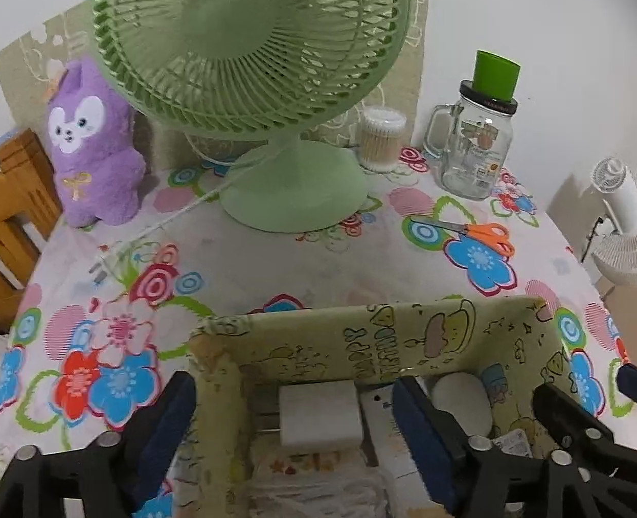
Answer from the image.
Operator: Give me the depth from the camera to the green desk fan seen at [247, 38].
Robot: Approximately 14.4 centimeters.
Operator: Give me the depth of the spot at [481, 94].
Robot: Approximately 27.8 centimeters.
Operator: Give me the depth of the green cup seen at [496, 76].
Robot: Approximately 25.7 centimeters.
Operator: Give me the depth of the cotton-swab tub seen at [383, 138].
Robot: Approximately 36.4 centimeters.
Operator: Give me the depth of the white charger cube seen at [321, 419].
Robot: Approximately 15.8 centimeters.
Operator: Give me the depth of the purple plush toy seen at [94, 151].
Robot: Approximately 27.0 centimeters.
